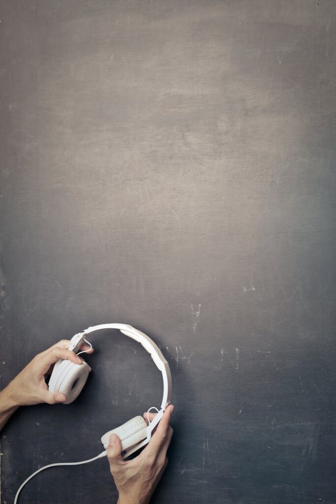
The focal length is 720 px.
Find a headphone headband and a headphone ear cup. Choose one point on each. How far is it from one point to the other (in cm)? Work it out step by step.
Headphone headband: pixel (144, 343), depth ≈ 116.4 cm
Headphone ear cup: pixel (128, 433), depth ≈ 115.8 cm
Gap in the image plane ≈ 14.4 cm
Depth gap = 116.4 - 115.8 = 0.6 cm
Distance = √(gap in the image plane² + depth gap²) = √(14.4² + 0.6²) = 14.4 cm
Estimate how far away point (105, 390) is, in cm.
125.9
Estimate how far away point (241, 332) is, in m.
1.22
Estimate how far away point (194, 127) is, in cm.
124.0
